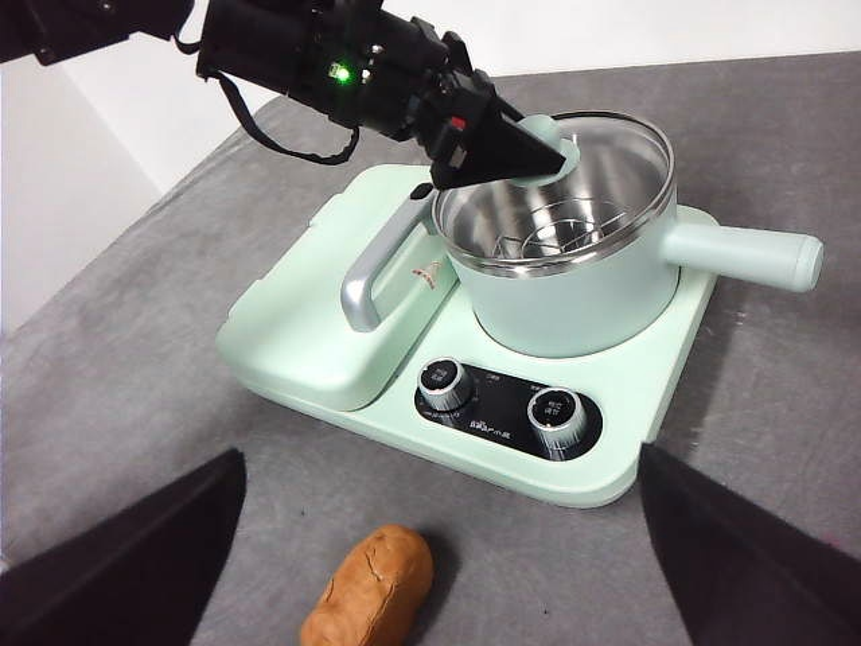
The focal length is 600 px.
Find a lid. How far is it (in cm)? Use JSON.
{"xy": [515, 229], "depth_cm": 43.4}
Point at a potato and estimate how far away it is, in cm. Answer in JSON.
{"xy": [371, 598], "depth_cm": 35.2}
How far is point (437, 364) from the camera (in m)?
0.421
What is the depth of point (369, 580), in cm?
35.9
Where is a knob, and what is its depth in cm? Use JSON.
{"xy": [444, 380], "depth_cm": 41.0}
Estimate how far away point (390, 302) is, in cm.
45.2
